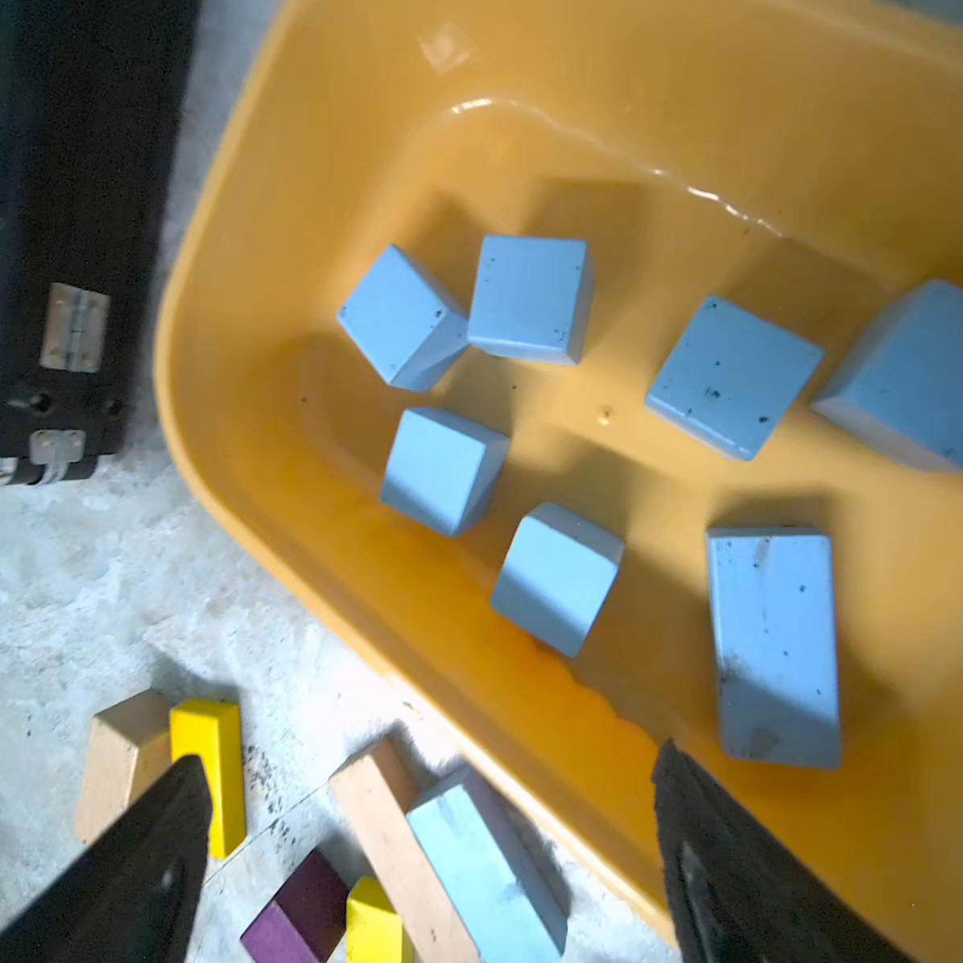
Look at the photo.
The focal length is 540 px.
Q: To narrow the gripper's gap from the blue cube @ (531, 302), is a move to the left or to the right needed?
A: right
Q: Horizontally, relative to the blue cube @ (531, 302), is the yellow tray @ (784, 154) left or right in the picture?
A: right
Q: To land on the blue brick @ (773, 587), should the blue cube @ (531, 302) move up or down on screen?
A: down
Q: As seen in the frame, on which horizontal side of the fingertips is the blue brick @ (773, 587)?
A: right
